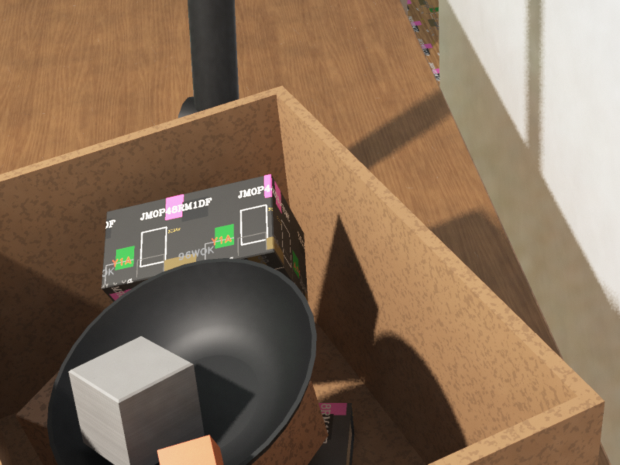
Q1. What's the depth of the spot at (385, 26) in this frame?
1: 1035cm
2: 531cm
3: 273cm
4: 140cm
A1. 4

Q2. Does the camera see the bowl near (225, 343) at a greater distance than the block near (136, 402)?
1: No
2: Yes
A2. 2

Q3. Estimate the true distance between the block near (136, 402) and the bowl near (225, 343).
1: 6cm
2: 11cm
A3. 2

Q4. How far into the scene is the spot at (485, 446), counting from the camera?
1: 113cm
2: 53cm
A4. 2

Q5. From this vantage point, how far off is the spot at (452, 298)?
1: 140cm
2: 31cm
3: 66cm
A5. 3

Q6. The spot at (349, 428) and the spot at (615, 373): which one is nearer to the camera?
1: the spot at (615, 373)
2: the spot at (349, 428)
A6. 2

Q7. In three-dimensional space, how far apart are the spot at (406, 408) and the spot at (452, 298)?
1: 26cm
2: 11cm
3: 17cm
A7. 3

